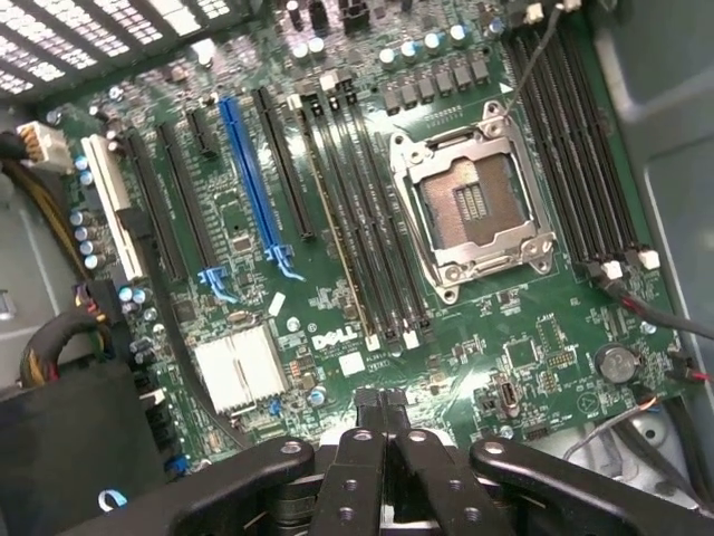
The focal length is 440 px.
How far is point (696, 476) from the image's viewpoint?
26.9cm

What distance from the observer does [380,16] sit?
252 mm

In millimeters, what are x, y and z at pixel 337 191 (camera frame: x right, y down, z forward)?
(-11, -48, 257)

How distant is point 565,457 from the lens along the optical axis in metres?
0.242

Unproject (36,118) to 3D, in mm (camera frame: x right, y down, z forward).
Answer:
(-196, -95, 267)

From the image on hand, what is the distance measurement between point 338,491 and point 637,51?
0.256 meters

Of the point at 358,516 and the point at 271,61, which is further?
the point at 271,61

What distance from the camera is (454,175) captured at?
0.251 metres

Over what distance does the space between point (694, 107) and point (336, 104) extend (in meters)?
0.174

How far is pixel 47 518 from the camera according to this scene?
17.0cm

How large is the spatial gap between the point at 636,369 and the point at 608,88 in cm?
16.1

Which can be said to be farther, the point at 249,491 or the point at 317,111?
the point at 317,111

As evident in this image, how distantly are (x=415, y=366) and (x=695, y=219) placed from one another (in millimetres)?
163

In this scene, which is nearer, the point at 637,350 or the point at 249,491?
the point at 249,491

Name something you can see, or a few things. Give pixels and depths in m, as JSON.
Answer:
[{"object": "silver heatsink", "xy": [239, 367], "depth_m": 0.257}, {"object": "coin battery", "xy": [614, 361], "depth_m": 0.249}]

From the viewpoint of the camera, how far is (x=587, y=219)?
0.810 ft

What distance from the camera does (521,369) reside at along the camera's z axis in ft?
0.845

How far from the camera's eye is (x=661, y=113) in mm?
217
